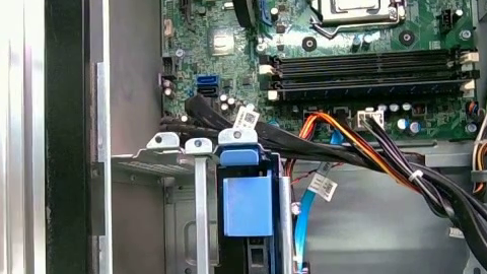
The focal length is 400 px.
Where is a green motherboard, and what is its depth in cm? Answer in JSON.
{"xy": [207, 42], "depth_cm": 32.8}
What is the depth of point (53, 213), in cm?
16.9
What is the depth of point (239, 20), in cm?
29.1
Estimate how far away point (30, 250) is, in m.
0.360
